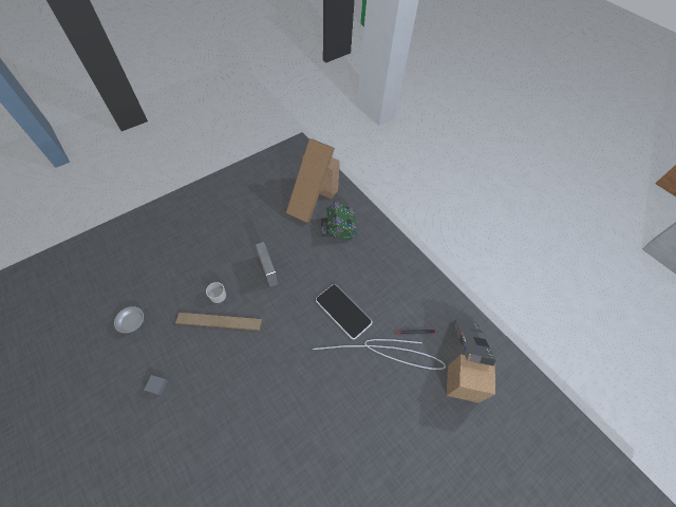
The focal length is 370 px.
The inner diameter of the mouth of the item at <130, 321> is 0.06 m.
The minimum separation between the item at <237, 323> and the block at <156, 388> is 0.13 m.
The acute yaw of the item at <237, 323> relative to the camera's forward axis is 89 degrees.
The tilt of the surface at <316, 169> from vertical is 40 degrees.
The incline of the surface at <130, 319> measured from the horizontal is 2 degrees.
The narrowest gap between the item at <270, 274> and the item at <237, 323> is 0.09 m.
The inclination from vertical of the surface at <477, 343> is 49 degrees.
